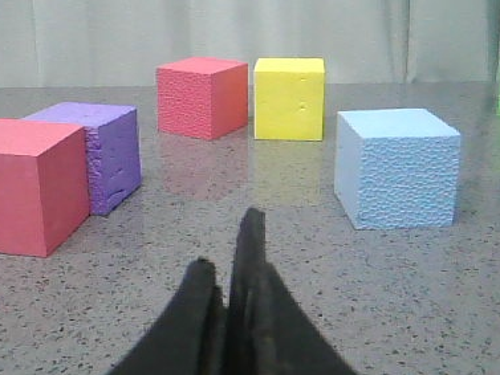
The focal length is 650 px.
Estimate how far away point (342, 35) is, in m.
0.78
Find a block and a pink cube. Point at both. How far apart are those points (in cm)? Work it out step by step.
Block: pixel (15, 175), depth ≈ 35.2 cm
Pink cube: pixel (203, 90), depth ≈ 56.0 cm
Difference across the image ≈ 11.3 cm
Depth difference = 56.0 - 35.2 = 20.8 cm
Distance = √(difference across the image² + depth difference²) = √(11.3² + 20.8²) = 23.7 cm
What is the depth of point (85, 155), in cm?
40.4
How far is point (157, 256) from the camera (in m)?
0.36
